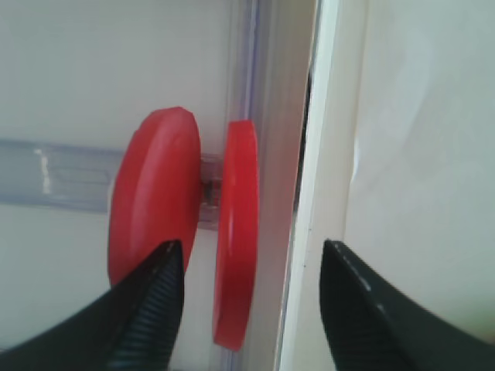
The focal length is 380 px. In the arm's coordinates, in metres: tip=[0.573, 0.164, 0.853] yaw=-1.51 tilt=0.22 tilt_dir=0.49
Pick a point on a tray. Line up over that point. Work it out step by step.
Tray: at (271, 193)
Where the gripper would land: (251, 256)
Offset right in the image ~ 0.004 m
Offset up in the image ~ 0.004 m
Image right, in the arm's axes = (cos(yaw), sin(yaw)) = (cos(-1.51), sin(-1.51)) = (0.061, -0.998)
Image up, in the arm's axes = (-sin(yaw), cos(yaw)) = (0.998, 0.061)
Move = offset right * image right + offset up * image up = 0.004 * (0.061, -0.998) + 0.004 * (0.998, 0.061) = (0.004, -0.004) m
New position = tip + move = (0.573, 0.164) + (0.004, -0.004) = (0.577, 0.160) m
Length of the move = sqrt(0.004**2 + (-0.004)**2) = 0.006 m
Already lined up (within 0.02 m)? 0.006 < 0.02, so yes
